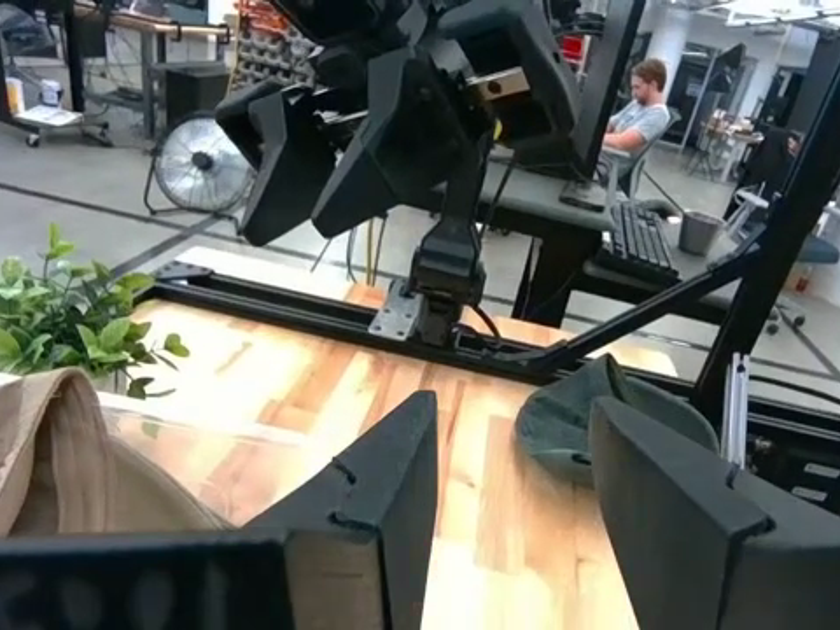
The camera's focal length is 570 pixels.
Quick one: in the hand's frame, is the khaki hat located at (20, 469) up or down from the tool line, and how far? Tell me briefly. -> 10.9 centimetres down in the tool frame.
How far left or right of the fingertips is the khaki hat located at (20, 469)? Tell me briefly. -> Around 23.4 centimetres left.
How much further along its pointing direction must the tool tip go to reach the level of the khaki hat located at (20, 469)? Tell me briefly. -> Close to 13.8 centimetres.
